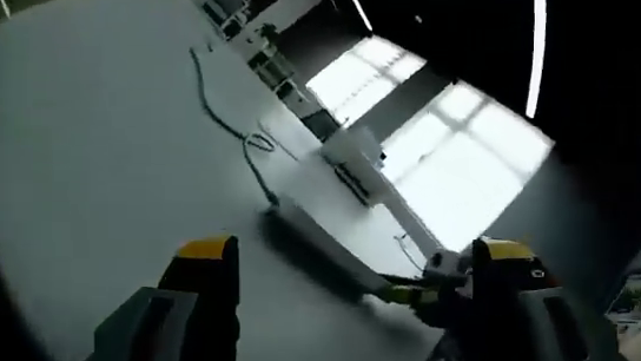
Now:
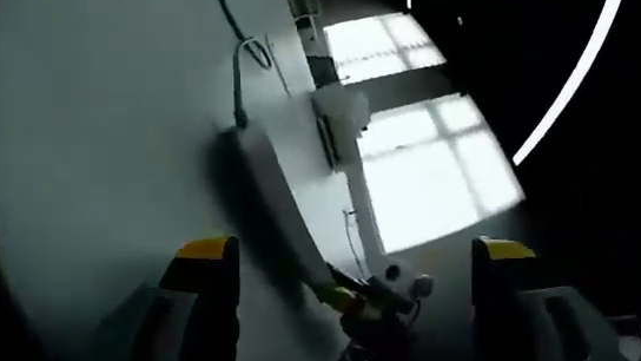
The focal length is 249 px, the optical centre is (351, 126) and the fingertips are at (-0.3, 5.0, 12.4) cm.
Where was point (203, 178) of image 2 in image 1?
[267, 246]
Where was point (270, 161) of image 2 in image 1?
[309, 222]
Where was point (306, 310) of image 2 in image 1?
[381, 315]
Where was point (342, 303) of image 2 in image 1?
[403, 297]
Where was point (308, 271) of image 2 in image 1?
[368, 283]
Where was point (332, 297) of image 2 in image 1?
[394, 295]
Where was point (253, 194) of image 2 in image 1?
[306, 246]
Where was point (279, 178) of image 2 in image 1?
[321, 231]
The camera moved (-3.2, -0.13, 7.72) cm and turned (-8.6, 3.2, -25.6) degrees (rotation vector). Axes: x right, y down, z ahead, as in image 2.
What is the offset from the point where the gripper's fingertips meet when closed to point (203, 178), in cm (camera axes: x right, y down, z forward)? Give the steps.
In image 1: (267, 246)
Lens distortion: too large to triangulate
Depth ≈ 15.5 cm
Right of the camera ≈ -10.8 cm
Down from the camera ≈ 3.8 cm
Offset = (right, down, depth) − fingertips = (-10.8, 3.8, 15.5) − (-0.3, 5.0, 12.4) = (-10.5, -1.2, 3.1) cm
If I closed now, would that point be between the fingertips? no
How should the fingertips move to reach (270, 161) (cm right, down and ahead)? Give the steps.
In image 1: (309, 222)
Lens distortion: too large to triangulate
Depth ≈ 19.5 cm
Right of the camera ≈ -6.6 cm
Down from the camera ≈ 2.9 cm
Offset = (right, down, depth) − fingertips = (-6.6, 2.9, 19.5) − (-0.3, 5.0, 12.4) = (-6.3, -2.1, 7.1) cm
If I closed now, would that point be between the fingertips? no
